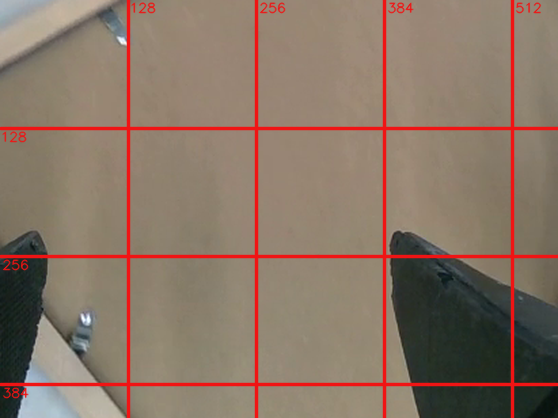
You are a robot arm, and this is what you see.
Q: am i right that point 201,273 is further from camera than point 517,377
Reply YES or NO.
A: YES
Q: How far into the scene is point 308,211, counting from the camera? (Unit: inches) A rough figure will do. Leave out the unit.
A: 13
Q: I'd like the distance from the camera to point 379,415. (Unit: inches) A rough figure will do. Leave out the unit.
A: 13
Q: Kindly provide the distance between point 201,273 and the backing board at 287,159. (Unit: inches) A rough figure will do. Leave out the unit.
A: 3
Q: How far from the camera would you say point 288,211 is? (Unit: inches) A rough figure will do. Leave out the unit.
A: 13
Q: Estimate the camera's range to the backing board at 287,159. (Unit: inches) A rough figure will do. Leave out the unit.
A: 13
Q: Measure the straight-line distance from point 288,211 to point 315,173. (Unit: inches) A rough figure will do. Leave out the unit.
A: 1
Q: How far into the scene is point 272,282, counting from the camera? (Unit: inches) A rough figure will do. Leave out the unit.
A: 12
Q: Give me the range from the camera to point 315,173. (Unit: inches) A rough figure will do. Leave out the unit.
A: 13
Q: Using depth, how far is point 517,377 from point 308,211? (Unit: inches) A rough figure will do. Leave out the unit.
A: 9
